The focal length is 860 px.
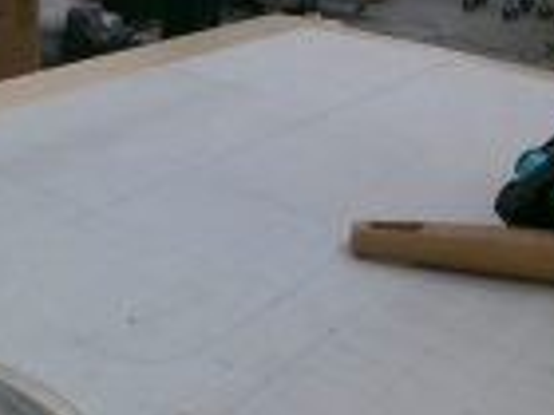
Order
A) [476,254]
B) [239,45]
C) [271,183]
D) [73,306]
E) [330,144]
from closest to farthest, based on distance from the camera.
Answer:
[73,306] < [476,254] < [271,183] < [330,144] < [239,45]

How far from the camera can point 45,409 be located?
0.25 meters

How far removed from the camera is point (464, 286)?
36.9 cm

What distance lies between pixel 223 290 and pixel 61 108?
0.749 feet

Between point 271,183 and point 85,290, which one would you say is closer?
point 85,290

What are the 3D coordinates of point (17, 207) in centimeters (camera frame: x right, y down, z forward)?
(-11.9, 0.0, 38.2)

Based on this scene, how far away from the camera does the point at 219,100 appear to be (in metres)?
0.57

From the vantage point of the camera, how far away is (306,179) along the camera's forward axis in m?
0.46

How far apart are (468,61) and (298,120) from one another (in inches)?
9.87

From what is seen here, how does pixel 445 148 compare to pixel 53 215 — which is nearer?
pixel 53 215

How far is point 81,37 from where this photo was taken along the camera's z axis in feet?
7.98

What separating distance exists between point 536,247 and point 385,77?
0.31 meters

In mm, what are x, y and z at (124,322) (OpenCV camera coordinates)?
(-56, 42, 306)

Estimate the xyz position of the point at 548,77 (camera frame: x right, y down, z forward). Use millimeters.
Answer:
(204, -99, 719)

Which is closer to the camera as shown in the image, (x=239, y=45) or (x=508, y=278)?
(x=508, y=278)

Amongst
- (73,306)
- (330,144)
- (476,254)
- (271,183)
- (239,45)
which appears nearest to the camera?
(73,306)

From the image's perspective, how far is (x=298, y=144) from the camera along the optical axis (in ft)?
1.67

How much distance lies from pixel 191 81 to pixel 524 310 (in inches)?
12.60

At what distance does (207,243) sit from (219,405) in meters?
0.12

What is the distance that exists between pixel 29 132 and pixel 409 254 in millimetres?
225

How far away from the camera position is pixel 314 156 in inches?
19.42

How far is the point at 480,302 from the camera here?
0.36 metres

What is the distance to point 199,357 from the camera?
292 mm
